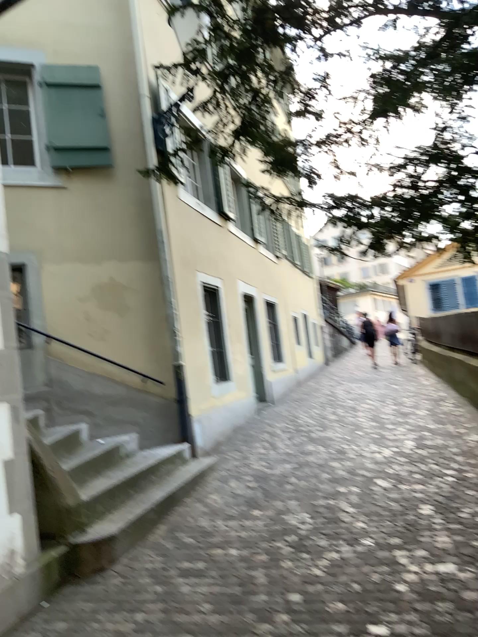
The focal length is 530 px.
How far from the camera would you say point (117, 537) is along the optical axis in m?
3.90

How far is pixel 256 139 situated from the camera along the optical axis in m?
3.88

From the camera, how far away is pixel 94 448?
4.90 m

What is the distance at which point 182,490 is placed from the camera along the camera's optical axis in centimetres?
496

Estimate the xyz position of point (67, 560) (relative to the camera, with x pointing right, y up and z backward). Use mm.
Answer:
(-1128, -1589, -3477)

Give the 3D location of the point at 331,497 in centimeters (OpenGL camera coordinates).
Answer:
(77, -153, -449)

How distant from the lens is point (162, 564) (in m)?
3.52

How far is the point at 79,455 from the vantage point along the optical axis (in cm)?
461

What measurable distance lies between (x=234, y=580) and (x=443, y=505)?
1.75 metres

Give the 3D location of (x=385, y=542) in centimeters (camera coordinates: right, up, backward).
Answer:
(95, -148, -348)

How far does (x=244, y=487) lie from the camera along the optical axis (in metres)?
5.00

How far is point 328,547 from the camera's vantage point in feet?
11.6

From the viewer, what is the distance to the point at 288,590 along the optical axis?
303cm

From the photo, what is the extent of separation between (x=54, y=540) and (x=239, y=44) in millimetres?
3398
